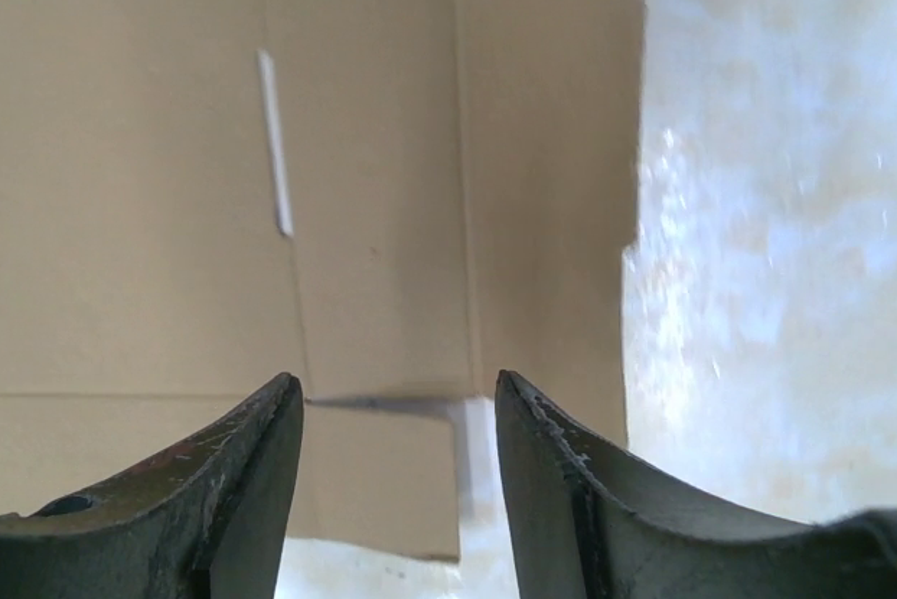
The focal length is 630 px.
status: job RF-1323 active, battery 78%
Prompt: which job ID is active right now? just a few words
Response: Job RF-1323

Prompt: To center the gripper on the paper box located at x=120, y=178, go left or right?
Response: left

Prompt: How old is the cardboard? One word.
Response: Unknown

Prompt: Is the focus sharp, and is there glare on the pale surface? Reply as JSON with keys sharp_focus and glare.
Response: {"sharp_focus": false, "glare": true}

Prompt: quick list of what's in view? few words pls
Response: Brown cardboard, thin white strip, dark gripper fingers, pale glossy surface

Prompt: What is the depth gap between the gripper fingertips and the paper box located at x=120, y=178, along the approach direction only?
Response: 3.7 in

